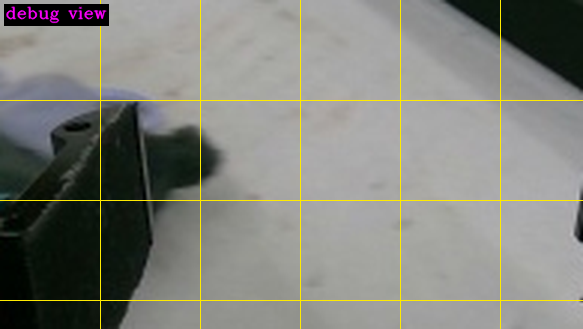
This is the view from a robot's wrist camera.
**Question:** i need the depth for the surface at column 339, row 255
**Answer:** around 182 millimetres

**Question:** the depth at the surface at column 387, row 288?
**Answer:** around 177 millimetres

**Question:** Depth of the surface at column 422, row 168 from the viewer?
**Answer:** around 200 millimetres

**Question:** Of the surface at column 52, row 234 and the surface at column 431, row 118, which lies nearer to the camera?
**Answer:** the surface at column 52, row 234

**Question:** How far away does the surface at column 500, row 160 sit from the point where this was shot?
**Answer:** around 204 millimetres

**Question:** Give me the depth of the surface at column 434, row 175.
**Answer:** around 199 millimetres

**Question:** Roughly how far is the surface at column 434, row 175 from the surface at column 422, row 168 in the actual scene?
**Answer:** around 4 millimetres

